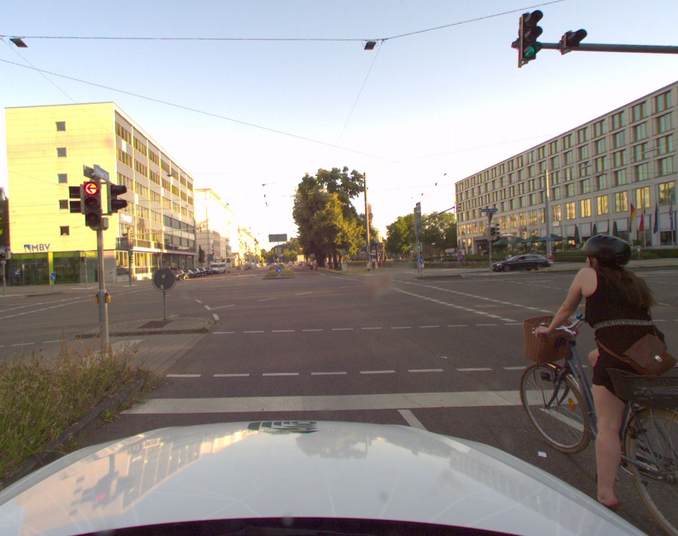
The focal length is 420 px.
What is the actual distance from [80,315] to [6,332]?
3104mm

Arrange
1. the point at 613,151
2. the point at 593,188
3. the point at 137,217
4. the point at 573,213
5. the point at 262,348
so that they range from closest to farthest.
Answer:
the point at 262,348
the point at 137,217
the point at 613,151
the point at 593,188
the point at 573,213

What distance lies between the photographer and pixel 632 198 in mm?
70853

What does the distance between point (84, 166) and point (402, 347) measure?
21.7ft

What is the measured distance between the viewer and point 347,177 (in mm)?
68712

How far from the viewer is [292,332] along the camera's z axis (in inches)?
373

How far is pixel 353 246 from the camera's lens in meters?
58.5

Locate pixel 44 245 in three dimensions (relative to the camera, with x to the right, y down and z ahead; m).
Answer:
(-37.45, -2.77, 48.39)

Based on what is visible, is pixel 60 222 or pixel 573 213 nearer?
pixel 60 222

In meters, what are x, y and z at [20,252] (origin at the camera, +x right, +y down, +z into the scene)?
(-40.50, -1.85, 47.96)

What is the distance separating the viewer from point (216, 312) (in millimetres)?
13545

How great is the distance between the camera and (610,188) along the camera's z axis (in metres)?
74.8

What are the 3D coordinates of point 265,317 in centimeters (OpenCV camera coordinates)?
(-220, 143, 1214)

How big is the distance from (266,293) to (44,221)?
43822 mm

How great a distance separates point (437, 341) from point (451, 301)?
7577 mm

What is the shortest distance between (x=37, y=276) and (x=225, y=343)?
48.8 meters

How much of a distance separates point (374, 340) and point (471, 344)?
68.9 inches

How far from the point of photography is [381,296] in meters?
18.1

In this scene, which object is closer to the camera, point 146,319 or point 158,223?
point 146,319

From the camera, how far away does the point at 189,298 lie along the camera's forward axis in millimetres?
18927

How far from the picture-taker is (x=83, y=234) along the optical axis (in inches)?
1928

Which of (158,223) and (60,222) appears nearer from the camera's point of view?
(60,222)

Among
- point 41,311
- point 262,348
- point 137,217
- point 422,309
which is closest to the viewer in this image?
point 262,348
